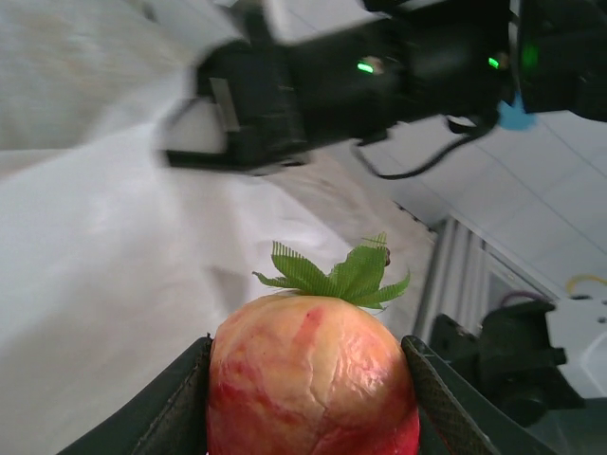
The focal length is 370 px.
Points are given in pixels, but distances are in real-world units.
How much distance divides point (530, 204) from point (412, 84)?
1.618 ft

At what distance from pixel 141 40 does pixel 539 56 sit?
0.536 metres

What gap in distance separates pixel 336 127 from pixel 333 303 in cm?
11.5

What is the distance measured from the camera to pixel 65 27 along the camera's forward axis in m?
0.474

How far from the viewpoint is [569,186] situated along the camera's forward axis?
1.732 ft

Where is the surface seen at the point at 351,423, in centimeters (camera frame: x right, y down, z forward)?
(0.9, 3.6, 6.9)

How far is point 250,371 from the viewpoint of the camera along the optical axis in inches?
2.87

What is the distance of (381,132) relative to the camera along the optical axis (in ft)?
0.617

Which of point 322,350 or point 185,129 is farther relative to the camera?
point 185,129

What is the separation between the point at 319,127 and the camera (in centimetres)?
17.4

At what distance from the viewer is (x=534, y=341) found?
0.298m

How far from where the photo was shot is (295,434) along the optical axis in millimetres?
67

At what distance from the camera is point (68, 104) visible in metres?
0.406

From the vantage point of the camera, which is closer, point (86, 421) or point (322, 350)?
point (322, 350)

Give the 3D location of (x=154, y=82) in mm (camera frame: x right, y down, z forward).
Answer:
(-197, -194, 490)

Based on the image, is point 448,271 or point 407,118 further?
point 448,271

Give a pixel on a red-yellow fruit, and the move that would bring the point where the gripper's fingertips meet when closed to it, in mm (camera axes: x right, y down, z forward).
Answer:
(312, 374), offset (1, -6, -26)

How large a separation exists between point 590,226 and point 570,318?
13.50 inches
